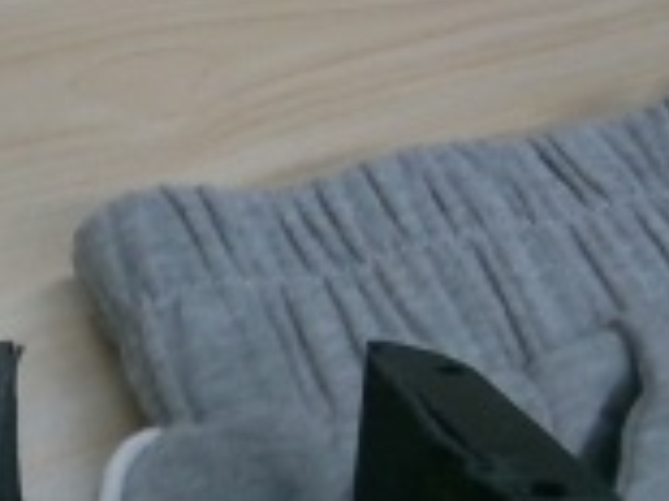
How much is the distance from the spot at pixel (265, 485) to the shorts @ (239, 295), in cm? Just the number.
2.8
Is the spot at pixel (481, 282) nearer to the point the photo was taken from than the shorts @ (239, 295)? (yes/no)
No.
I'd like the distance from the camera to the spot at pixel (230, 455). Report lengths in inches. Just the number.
4.4
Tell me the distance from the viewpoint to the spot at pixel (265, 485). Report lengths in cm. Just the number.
11.1
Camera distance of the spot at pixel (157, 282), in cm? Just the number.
12.4
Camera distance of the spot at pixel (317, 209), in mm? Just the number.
155
